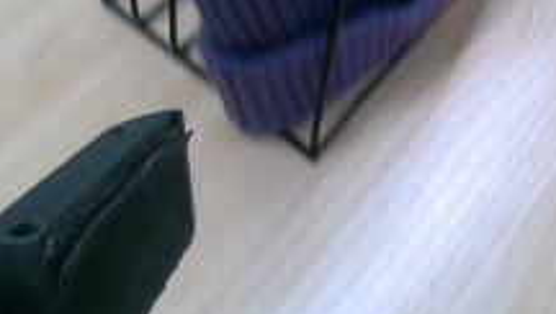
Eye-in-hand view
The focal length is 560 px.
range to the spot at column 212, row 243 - 250 millimetres
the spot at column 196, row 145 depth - 271 millimetres
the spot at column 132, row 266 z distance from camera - 83 millimetres
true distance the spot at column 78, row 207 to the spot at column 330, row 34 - 154 millimetres
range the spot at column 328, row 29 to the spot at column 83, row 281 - 162 millimetres
